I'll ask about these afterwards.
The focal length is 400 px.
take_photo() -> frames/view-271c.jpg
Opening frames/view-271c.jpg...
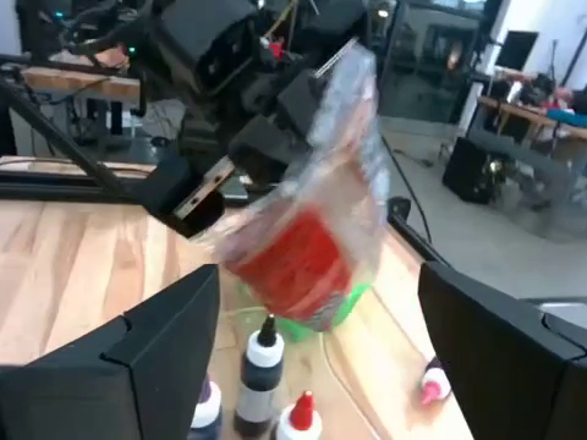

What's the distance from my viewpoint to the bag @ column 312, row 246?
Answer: Somewhere near 16 cm.
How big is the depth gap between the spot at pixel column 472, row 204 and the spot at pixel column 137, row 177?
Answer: Just about 272 cm.
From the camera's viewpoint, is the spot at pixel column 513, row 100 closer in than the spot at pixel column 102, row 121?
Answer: Nope
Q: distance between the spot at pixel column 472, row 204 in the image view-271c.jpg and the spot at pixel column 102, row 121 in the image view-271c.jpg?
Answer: Around 303 cm, point to point.
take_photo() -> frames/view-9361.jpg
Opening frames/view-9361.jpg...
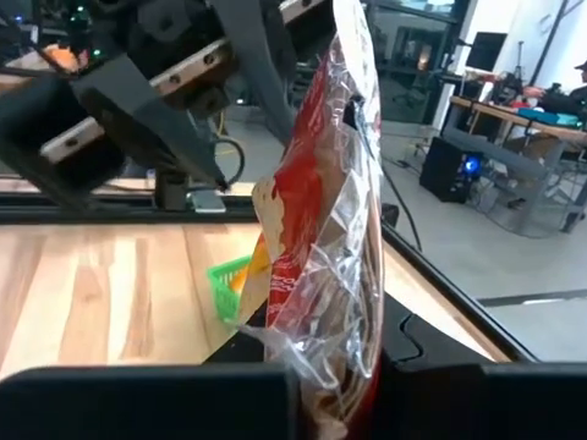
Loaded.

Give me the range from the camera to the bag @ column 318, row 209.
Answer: 7 cm from the camera.
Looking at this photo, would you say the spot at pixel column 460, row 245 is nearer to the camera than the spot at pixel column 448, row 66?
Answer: Yep
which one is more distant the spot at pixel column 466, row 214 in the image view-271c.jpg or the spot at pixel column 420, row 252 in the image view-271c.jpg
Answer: The spot at pixel column 466, row 214 in the image view-271c.jpg.
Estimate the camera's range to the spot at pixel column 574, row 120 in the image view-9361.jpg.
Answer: Around 299 cm.
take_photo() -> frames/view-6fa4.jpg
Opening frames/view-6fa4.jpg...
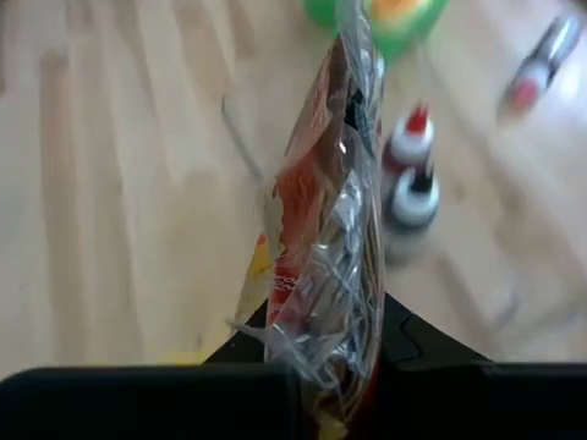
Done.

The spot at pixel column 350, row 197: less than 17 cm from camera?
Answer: Yep
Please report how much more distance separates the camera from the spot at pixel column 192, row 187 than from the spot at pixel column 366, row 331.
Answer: 32 cm behind.
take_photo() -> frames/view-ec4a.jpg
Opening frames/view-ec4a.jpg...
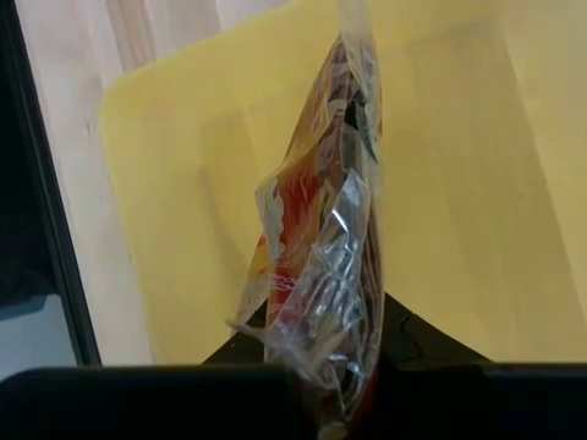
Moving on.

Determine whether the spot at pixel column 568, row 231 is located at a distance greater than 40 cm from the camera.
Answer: Nope
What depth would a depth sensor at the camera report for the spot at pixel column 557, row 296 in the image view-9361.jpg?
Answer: Maybe 236 cm.
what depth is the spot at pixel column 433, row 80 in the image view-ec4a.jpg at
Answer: That's 20 cm.
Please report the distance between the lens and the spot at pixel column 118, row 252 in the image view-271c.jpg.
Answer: Depth: 55 cm.
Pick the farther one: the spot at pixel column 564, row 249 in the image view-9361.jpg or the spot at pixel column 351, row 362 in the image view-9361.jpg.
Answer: The spot at pixel column 564, row 249 in the image view-9361.jpg, it's more distant.
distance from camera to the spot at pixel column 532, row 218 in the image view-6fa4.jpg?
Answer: 36 cm.
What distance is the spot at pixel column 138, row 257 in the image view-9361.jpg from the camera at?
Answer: It's roughly 55 cm from the lens.
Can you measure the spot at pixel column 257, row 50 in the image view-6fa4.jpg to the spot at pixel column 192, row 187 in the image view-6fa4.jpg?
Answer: Somewhere around 20 cm.
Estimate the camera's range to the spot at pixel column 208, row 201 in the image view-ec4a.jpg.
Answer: Around 24 cm.
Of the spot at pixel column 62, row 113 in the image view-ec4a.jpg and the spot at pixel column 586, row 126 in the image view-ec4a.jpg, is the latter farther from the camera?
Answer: Nope
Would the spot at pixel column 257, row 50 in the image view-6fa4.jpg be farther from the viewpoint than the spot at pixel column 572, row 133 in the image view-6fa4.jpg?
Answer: Yep
